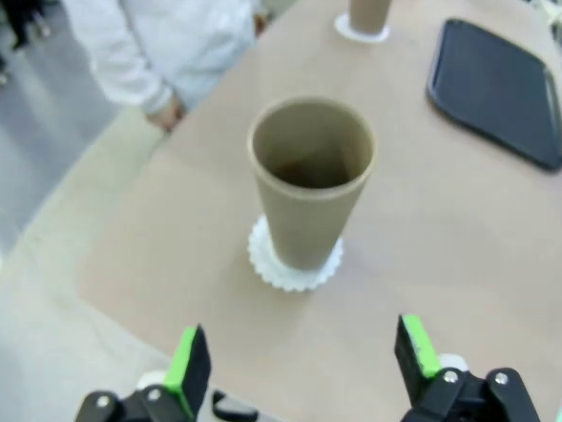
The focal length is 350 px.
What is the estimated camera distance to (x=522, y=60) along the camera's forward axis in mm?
544

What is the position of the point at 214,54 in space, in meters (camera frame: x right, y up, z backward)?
(-0.139, 0.328, -0.675)

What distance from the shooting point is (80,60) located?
1991mm

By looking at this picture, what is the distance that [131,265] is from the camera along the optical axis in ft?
1.159

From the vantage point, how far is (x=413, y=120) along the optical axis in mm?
452

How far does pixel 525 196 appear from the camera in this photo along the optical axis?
15.63 inches

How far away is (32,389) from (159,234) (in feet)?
4.216

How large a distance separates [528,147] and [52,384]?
63.72 inches

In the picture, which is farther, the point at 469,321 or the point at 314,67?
the point at 314,67

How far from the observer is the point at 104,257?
1.171ft

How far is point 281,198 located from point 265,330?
163 millimetres

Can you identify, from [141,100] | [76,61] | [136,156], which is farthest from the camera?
[76,61]

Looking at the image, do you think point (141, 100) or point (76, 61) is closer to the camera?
point (141, 100)

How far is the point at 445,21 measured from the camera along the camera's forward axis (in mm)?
577

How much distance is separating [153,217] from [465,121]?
17.11 inches

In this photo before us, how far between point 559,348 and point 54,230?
173.8 centimetres

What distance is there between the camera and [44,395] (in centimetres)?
101.2

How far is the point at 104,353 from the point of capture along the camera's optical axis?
3.683ft

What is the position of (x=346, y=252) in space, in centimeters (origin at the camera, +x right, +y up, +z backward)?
(7.0, -4.4, -36.2)

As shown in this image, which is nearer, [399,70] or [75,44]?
[399,70]

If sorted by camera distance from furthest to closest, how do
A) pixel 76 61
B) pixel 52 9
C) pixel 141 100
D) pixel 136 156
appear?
pixel 52 9, pixel 76 61, pixel 136 156, pixel 141 100

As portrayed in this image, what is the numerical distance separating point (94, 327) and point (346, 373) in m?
1.204

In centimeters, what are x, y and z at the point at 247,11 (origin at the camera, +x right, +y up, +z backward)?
(-7.3, 44.9, -69.7)
